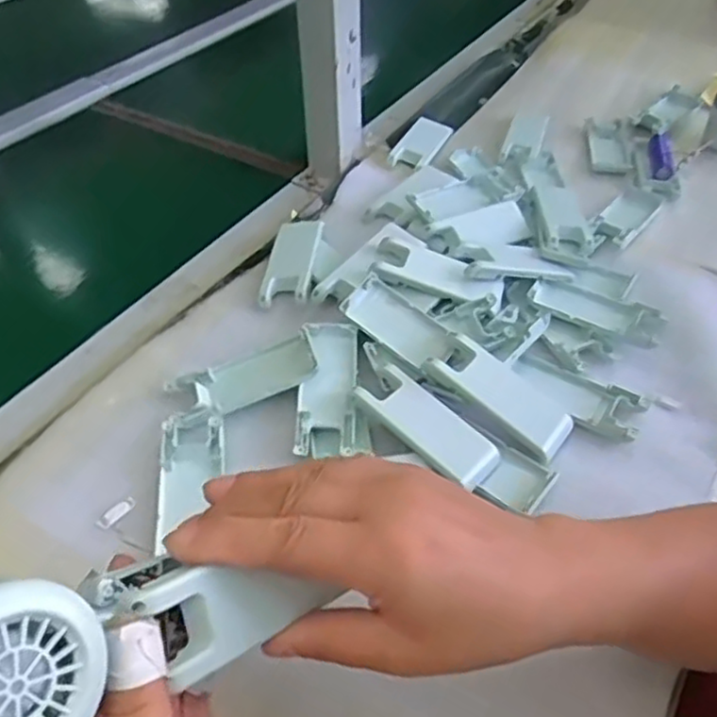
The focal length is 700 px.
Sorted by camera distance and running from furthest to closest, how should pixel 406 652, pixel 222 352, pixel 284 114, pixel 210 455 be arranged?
pixel 284 114 > pixel 222 352 > pixel 210 455 > pixel 406 652

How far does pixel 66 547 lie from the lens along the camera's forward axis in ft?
1.38

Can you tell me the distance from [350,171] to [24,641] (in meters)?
0.54

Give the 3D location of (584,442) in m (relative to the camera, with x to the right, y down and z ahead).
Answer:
(0.148, 0.055, 0.456)

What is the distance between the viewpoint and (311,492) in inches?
10.84

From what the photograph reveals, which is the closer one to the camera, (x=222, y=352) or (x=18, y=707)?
(x=18, y=707)

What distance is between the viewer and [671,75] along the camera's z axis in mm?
881

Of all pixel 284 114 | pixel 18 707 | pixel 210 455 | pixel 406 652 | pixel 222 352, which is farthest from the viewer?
pixel 284 114

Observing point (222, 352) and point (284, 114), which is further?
point (284, 114)

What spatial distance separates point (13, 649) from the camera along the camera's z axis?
21.5 centimetres

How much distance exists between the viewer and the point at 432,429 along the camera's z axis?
450mm

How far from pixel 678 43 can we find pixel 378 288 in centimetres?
66.5

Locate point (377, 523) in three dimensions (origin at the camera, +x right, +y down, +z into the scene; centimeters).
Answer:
(0.7, 5.9, 25.7)

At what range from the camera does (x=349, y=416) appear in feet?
1.53

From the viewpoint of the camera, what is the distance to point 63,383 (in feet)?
1.67

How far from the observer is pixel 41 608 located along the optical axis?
222mm

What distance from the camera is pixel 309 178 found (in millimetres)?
678

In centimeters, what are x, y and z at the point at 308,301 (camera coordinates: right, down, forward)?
(-3.8, -4.4, 53.6)

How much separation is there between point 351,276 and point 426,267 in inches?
2.30

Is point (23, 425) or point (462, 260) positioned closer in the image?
point (23, 425)

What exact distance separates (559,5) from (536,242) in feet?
1.89

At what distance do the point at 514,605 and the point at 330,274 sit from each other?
0.34 m

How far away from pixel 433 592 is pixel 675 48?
89.1cm
